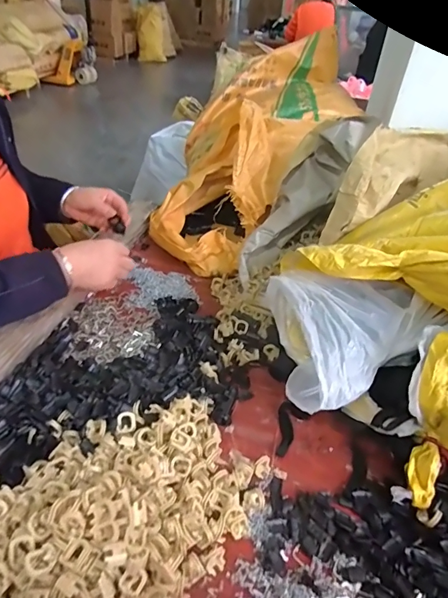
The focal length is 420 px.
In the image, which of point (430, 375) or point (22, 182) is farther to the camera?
point (22, 182)

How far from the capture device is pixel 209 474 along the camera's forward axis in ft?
1.643

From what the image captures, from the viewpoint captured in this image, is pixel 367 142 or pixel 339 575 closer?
pixel 339 575

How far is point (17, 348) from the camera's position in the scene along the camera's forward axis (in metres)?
0.597

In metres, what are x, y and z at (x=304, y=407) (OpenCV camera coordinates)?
(0.097, 0.131, 0.505)

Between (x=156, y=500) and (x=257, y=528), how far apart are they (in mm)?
117

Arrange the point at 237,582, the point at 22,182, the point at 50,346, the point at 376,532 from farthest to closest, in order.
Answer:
the point at 22,182, the point at 50,346, the point at 376,532, the point at 237,582

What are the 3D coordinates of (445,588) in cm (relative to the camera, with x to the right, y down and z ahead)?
(21.6, 28.2, 40.8)

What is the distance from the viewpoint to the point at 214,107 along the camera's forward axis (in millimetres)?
1128

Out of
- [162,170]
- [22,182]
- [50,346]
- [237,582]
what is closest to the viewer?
[237,582]

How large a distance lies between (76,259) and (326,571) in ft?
1.748

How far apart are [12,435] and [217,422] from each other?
253mm

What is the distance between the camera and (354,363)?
487mm

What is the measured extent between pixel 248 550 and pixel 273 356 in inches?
11.45

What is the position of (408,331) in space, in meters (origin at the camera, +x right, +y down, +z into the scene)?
(0.240, 0.042, 0.543)

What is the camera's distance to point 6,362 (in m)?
0.575

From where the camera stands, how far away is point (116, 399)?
0.531 metres

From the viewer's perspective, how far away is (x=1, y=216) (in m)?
0.700

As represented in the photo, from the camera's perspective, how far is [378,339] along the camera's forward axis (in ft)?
1.643

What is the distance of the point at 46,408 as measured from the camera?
521mm

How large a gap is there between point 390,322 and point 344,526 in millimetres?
242

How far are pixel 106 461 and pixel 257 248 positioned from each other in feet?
1.529

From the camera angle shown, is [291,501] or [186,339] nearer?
[291,501]
